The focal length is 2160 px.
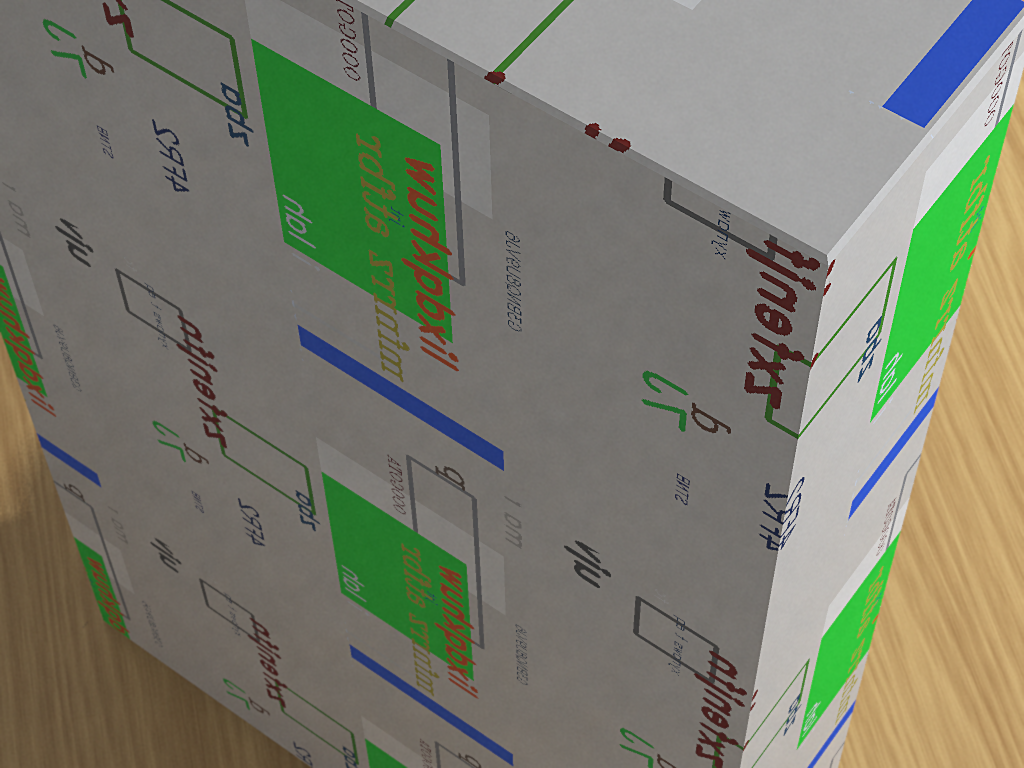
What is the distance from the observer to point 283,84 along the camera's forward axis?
0.320 metres

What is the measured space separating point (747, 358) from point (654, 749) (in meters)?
0.136

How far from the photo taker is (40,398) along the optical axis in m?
0.488

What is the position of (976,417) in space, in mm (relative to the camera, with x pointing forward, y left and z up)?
(618, -133, -10)

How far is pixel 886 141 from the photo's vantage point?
0.913 ft

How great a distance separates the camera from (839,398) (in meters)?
0.309

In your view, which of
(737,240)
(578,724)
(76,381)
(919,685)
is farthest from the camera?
(919,685)

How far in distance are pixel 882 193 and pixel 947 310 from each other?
0.072 m

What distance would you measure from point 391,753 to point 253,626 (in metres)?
0.044

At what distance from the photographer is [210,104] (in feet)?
1.112

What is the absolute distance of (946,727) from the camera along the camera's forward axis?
56.3 cm

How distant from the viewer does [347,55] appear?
0.304m

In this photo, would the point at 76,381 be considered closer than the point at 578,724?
No

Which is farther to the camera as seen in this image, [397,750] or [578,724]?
[397,750]

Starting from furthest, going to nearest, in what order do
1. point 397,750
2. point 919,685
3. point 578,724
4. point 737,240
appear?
point 919,685, point 397,750, point 578,724, point 737,240

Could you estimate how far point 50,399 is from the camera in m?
0.484

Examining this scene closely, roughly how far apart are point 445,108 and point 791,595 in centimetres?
10.5

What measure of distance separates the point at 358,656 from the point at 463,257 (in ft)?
0.572

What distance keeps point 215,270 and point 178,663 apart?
21.1 cm

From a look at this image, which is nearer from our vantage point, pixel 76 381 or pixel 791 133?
pixel 791 133

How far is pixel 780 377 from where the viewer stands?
0.959 ft

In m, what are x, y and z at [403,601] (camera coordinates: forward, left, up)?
(0.437, 0.022, -0.044)

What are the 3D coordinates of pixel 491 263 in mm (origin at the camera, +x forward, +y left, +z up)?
(319, 3, 18)
